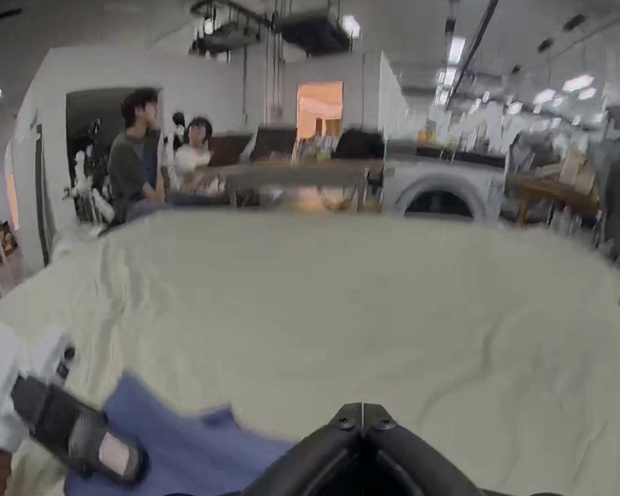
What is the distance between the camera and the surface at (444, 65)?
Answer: 599.0 cm
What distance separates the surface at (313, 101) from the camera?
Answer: 584.8 cm
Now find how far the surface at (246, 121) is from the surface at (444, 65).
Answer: 563.2 cm
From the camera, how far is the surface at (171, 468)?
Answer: 16.3 cm
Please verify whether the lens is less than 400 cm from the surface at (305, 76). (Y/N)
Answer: N
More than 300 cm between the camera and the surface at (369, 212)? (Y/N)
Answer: N
